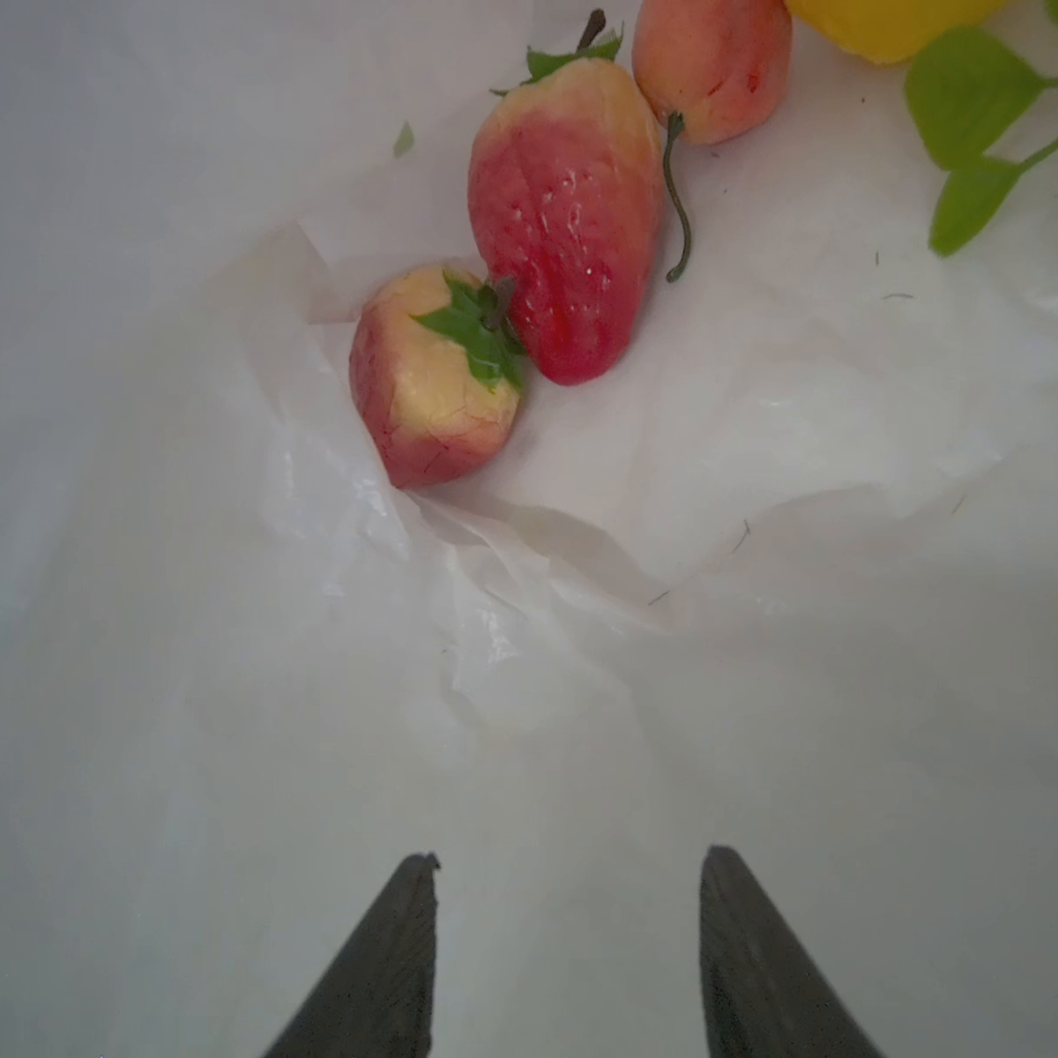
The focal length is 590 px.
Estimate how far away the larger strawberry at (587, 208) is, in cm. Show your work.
Physical span ~ 5.5 cm
Edges: (469, 217), (663, 203)
Span in the image = sqrt((663 - 469)**2 + (217 - 203)**2) = 195 px
Depth = focal length * physical span / span in the image = 590 * 5.5 / 195 = 16.6 cm
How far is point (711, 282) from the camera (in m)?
0.173
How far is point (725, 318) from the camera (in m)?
0.168
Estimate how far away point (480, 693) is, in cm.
18.2
